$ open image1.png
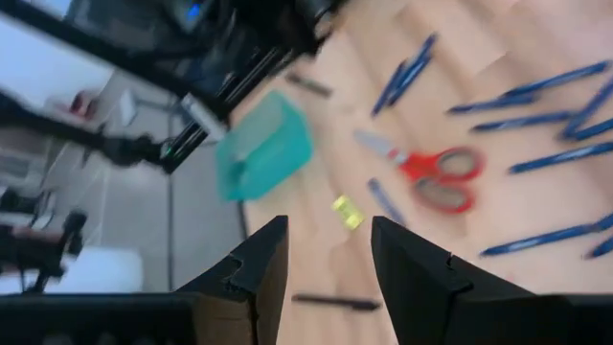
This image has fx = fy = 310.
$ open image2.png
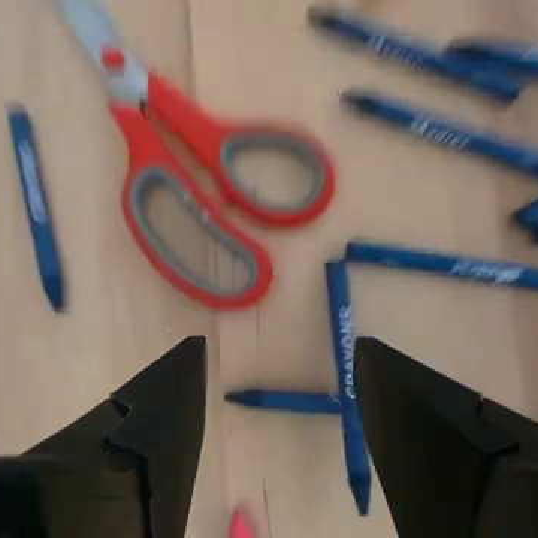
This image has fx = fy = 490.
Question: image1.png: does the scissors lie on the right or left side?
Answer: Right

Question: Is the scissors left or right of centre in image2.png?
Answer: Left

